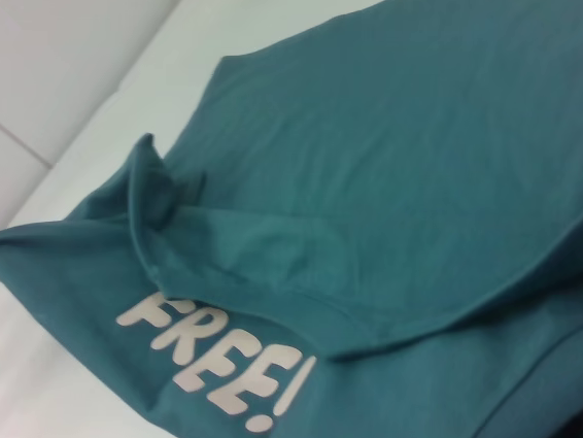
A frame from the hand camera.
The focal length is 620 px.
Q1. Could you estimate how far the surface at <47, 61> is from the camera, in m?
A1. 0.960 m

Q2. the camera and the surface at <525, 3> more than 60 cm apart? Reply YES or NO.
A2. NO

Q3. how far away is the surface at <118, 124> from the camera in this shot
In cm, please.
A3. 88.2 cm

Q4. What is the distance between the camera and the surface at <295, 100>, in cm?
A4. 56.9 cm

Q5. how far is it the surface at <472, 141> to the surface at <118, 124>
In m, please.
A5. 0.617 m

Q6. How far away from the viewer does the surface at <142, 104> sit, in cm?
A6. 87.0 cm

